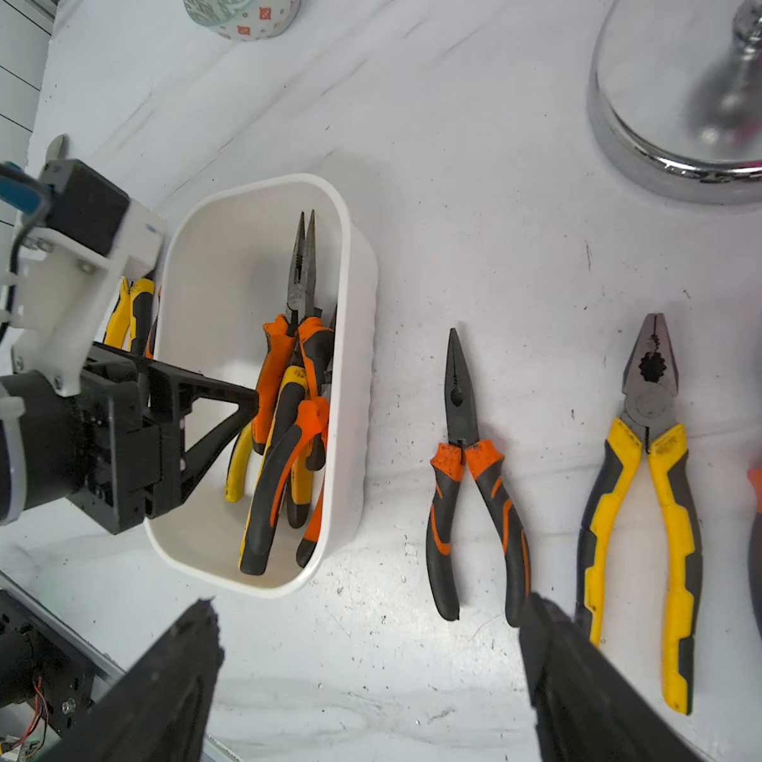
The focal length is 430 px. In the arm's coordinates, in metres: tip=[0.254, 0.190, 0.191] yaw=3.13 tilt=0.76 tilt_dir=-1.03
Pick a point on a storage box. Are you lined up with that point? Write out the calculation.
Storage box: pixel (356, 324)
Going straight down, the gripper lands at: (503, 526)
Offset right in the picture ~ -0.078 m
Offset up in the picture ~ 0.110 m
Picture right, in the arm's axes = (cos(yaw), sin(yaw)) = (cos(3.13), sin(3.13)) = (-1.000, 0.012)
Picture up, in the arm's axes = (-sin(yaw), cos(yaw)) = (-0.012, -1.000)
Move = offset right * picture right + offset up * picture up = -0.078 * (-1.000, 0.012) + 0.110 * (-0.012, -1.000) = (0.077, -0.111) m
New position = tip + move = (0.254, 0.190) + (0.077, -0.111) = (0.331, 0.079) m
Distance to move = sqrt(0.077**2 + (-0.111)**2) = 0.135 m
Lined up (within 0.02 m)? 0.135 >= 0.02, so no
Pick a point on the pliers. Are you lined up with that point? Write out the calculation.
Pliers: pixel (289, 407)
Going straight down, the gripper lands at: (503, 526)
Offset right in the picture ~ -0.128 m
Offset up in the picture ~ 0.064 m
Picture right, in the arm's axes = (cos(yaw), sin(yaw)) = (cos(3.13), sin(3.13)) = (-1.000, 0.012)
Picture up, in the arm's axes = (-sin(yaw), cos(yaw)) = (-0.012, -1.000)
Move = offset right * picture right + offset up * picture up = -0.128 * (-1.000, 0.012) + 0.064 * (-0.012, -1.000) = (0.127, -0.066) m
New position = tip + move = (0.254, 0.190) + (0.127, -0.066) = (0.381, 0.124) m
Distance to move = sqrt(0.127**2 + (-0.066)**2) = 0.143 m
Lined up (within 0.02 m)? 0.143 >= 0.02, so no
